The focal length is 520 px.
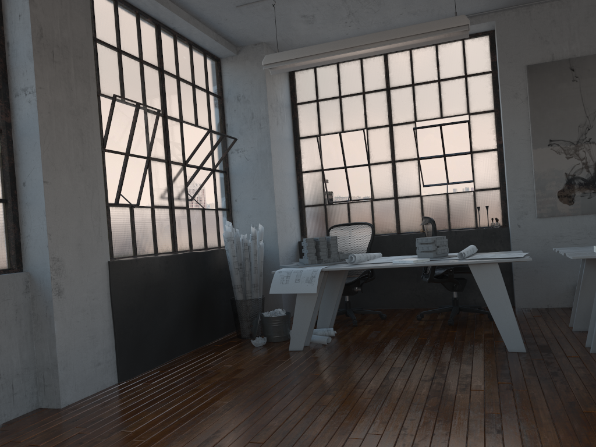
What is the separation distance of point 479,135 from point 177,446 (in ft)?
16.3

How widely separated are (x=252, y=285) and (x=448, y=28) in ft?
9.60

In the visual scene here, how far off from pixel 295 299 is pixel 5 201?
12.4 ft

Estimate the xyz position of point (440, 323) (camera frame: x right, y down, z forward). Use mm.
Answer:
(1423, 854, 5158)

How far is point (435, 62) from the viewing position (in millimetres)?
6191

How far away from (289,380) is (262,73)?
3.84 m

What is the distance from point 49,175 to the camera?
3.33 m

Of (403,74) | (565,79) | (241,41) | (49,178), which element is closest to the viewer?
(49,178)

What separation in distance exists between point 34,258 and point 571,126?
17.1 ft

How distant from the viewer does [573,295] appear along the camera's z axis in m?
5.49

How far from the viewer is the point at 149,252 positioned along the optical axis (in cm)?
469

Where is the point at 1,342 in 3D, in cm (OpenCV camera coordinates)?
(-180, 63, 313)

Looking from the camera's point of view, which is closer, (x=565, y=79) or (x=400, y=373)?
(x=400, y=373)

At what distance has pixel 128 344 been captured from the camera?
391 cm

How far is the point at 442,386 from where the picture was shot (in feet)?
10.4

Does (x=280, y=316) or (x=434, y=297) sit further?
(x=434, y=297)

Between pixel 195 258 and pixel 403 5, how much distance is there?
3.33 m

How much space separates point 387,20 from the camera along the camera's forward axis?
223 inches

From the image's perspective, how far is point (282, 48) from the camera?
6.26m

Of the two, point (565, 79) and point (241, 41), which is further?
point (241, 41)

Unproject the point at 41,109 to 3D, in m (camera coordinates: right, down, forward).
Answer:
(-1.65, -0.82, 3.30)

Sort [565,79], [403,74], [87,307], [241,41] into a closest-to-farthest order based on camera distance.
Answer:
[87,307] < [565,79] < [241,41] < [403,74]

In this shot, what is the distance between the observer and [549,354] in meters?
3.70
